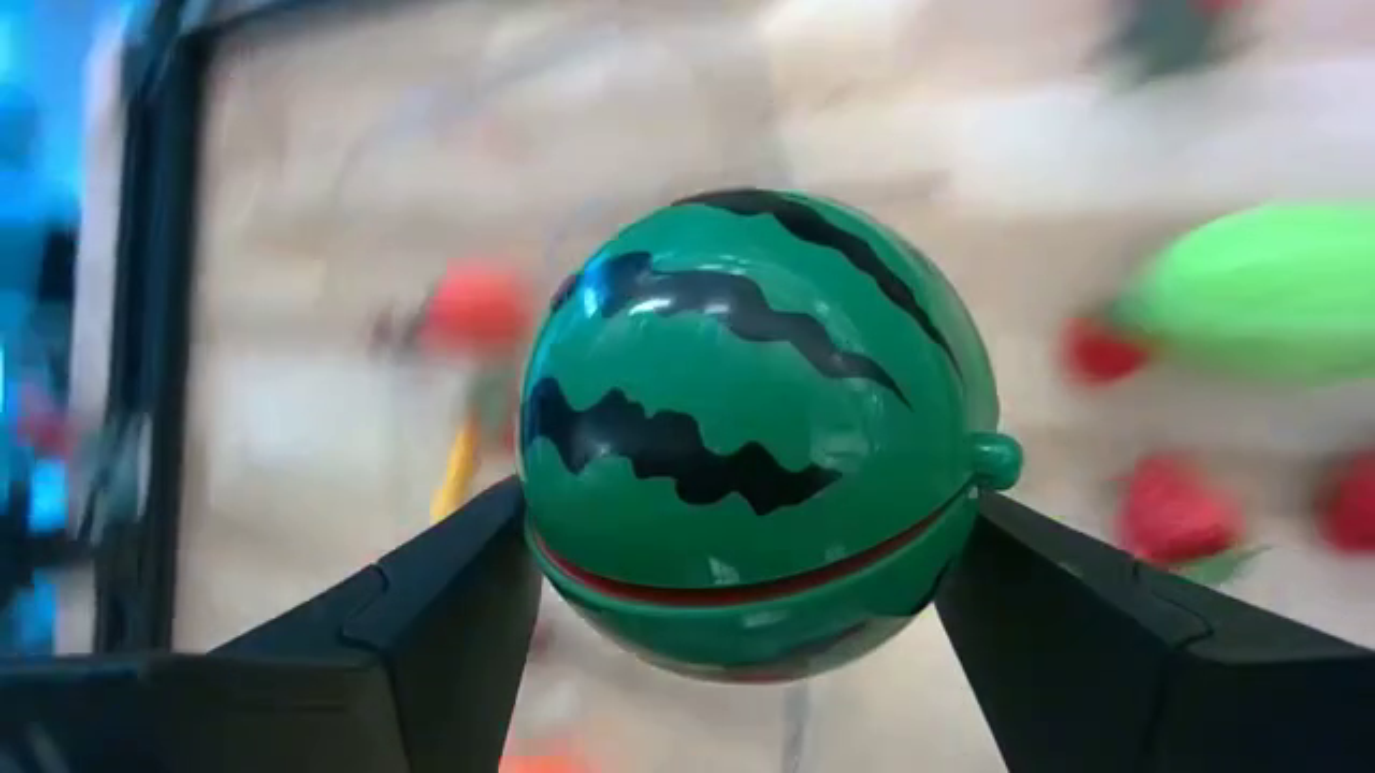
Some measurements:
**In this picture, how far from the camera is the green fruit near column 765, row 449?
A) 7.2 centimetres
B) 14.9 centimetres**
A

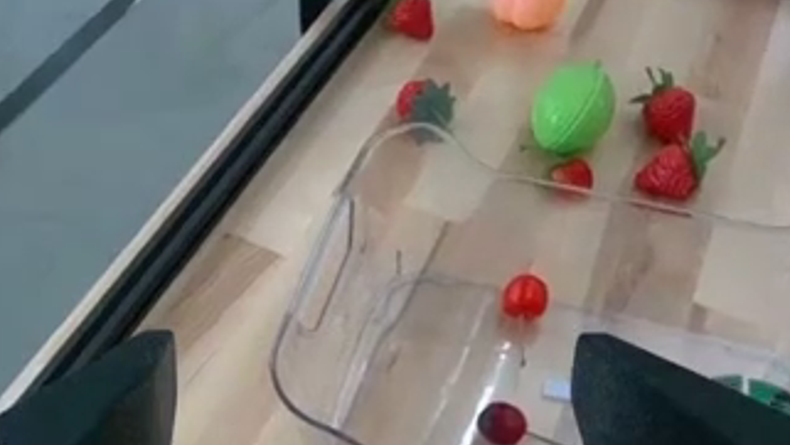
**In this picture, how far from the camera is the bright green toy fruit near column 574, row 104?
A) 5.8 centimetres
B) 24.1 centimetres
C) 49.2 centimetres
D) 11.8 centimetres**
C

